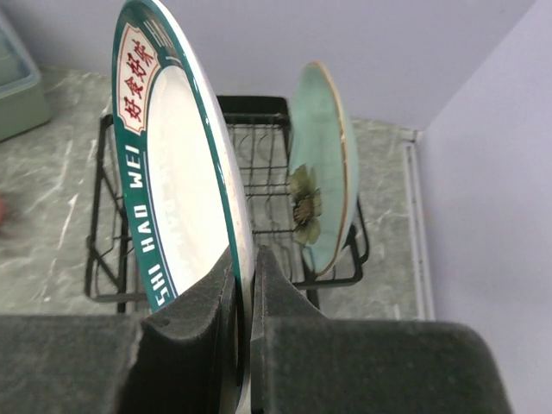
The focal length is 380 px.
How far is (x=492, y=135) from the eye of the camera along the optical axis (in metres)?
0.603

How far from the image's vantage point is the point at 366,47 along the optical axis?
64.6cm

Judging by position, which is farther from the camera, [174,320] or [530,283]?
[530,283]

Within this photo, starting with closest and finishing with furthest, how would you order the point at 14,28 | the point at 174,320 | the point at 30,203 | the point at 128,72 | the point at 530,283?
the point at 174,320, the point at 128,72, the point at 530,283, the point at 30,203, the point at 14,28

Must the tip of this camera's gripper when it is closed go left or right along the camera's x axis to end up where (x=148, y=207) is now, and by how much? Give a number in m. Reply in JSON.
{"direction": "left", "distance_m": 0.078}

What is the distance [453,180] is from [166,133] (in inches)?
23.92

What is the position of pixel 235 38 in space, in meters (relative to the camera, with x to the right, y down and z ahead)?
(-0.071, -0.295, 0.648)

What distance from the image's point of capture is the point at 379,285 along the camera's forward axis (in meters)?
0.651

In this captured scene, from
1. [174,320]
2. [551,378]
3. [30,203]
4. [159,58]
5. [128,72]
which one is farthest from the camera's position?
[30,203]

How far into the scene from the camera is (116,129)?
0.247 meters

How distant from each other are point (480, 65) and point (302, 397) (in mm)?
763

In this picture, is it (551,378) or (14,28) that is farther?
(14,28)

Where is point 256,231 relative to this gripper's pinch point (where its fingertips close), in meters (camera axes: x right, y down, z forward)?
(-0.024, 0.024, 0.499)

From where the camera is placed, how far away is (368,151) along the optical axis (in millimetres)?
775

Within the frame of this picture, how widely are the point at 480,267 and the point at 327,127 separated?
0.415 m

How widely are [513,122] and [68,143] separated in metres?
0.733

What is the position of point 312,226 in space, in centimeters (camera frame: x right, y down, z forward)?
(3.9, 2.1, 40.6)

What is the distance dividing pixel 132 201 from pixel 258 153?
475 mm

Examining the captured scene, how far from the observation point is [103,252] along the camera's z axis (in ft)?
1.917

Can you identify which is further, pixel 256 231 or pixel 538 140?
pixel 256 231

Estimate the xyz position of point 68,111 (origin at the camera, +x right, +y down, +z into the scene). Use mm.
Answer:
(-391, -179, 686)

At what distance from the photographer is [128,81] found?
217mm

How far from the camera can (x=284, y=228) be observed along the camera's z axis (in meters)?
0.663

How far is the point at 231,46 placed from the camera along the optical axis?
0.664 meters

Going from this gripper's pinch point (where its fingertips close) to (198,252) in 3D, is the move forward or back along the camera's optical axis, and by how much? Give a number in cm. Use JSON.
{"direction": "forward", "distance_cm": 7.8}

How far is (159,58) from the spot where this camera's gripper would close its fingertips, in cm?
10.7

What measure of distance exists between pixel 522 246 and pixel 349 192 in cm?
37.9
